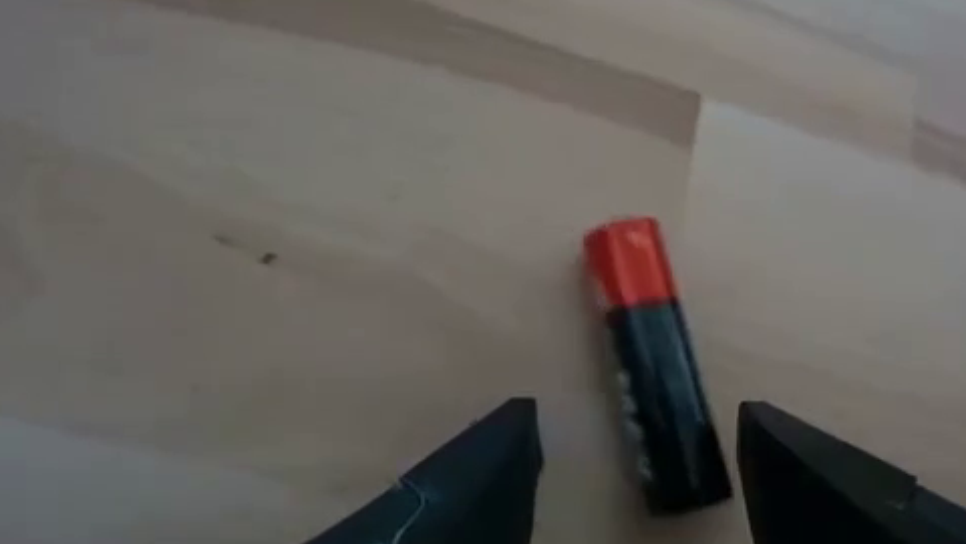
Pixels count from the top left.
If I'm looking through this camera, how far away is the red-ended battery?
10.5 cm from the camera.
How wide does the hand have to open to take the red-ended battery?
About 1.3 cm, judging by the image.
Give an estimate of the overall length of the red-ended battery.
Maybe 4.8 cm.
